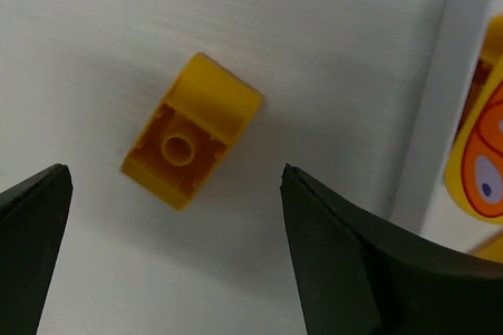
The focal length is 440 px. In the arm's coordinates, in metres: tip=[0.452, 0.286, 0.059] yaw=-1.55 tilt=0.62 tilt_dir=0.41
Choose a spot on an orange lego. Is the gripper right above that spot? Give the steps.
Orange lego: at (192, 131)
Where the gripper would land: (192, 154)
Offset right in the picture: about 0.000 m
Offset up in the picture: about 0.009 m
Picture right, in the arm's axes = (cos(yaw), sin(yaw)) = (cos(-1.55), sin(-1.55)) = (0.021, -1.000)
Picture up, in the arm's axes = (-sin(yaw), cos(yaw)) = (1.000, 0.021)
Move = offset right * picture right + offset up * picture up = 0.000 * (0.021, -1.000) + 0.009 * (1.000, 0.021) = (0.009, 0.000) m
New position = tip + move = (0.452, 0.286) + (0.009, 0.000) = (0.461, 0.286) m
Length of the move = sqrt(0.009^2 + 0.000^2) = 0.009 m
Lined up (within 0.02 m)? 0.009 < 0.02, so yes
